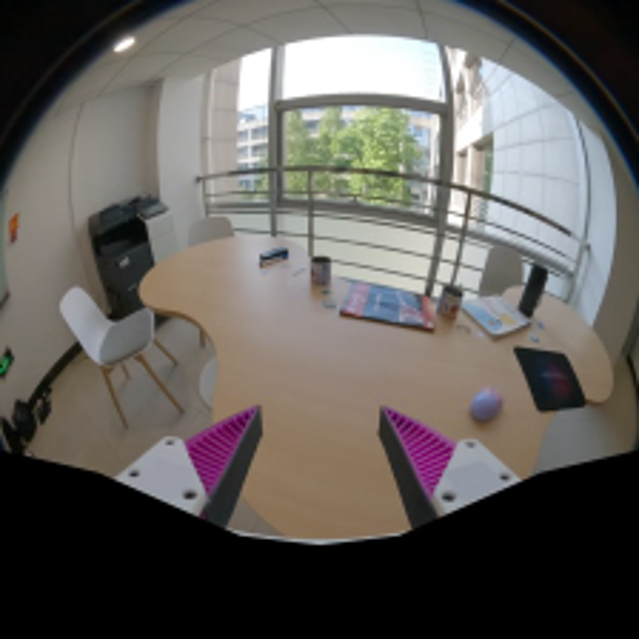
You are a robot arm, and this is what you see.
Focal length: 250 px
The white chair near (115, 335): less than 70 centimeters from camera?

No.

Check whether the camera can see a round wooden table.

Yes.

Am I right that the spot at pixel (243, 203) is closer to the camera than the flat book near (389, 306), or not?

No.

